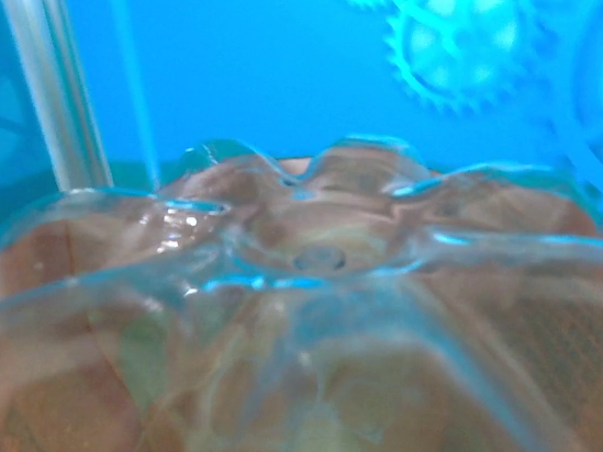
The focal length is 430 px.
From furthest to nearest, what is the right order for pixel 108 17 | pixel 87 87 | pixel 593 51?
pixel 87 87 → pixel 108 17 → pixel 593 51

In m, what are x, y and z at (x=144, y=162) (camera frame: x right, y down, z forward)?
(-0.181, -0.073, 0.494)

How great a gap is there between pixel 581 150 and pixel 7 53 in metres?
0.541

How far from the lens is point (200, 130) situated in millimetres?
457

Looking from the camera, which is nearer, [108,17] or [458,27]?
[458,27]

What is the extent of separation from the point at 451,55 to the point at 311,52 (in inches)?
4.95

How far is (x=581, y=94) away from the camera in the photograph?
34.4 centimetres

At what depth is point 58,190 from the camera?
1.574ft

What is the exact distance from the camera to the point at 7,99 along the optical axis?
0.418 meters

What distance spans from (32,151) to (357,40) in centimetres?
35.0

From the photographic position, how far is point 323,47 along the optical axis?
38.8 centimetres

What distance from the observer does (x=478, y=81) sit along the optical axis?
36.2 centimetres

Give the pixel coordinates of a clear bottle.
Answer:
[325, 327]

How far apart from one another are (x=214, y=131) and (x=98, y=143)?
5.85 inches

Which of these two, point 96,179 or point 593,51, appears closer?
point 593,51

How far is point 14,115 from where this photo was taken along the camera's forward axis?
427mm

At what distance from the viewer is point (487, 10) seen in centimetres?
33.9

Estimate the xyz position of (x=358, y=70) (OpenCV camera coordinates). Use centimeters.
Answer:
(5.2, -14.3, 38.7)
